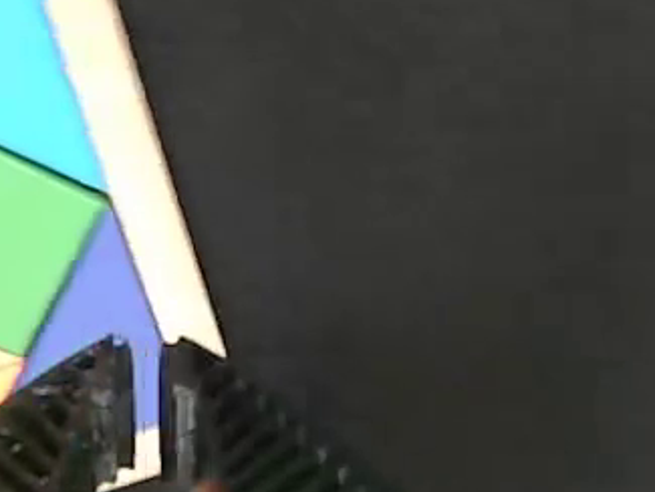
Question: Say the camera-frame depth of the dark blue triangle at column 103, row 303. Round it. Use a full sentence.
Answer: The picture puts the dark blue triangle at column 103, row 303 at a depth of 18 centimeters.

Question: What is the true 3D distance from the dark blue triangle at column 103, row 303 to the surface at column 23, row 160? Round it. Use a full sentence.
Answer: The segment joining the dark blue triangle at column 103, row 303 and the surface at column 23, row 160 has a length of 3 centimeters.

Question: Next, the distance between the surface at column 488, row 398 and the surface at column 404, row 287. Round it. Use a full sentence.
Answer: The Euclidean distance from the surface at column 488, row 398 to the surface at column 404, row 287 measures 4 centimeters.

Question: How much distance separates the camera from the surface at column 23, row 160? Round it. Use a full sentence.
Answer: The distance between the camera and the surface at column 23, row 160 comes out to 17 centimeters.

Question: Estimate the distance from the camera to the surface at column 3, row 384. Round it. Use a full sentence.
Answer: From the viewpoint of this photo, the surface at column 3, row 384 is 18 centimeters away.

